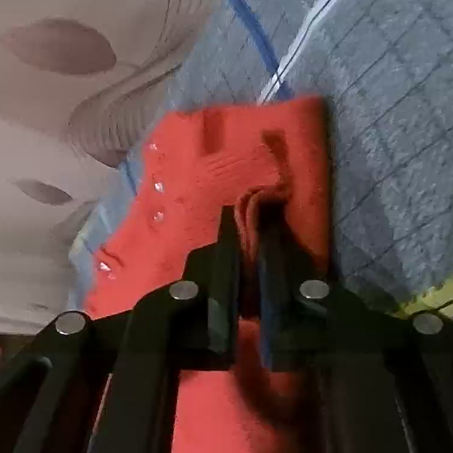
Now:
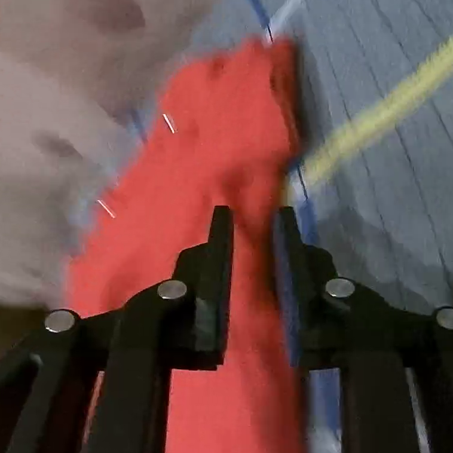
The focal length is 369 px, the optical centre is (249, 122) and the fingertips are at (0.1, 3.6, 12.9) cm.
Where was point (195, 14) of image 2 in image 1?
[177, 42]
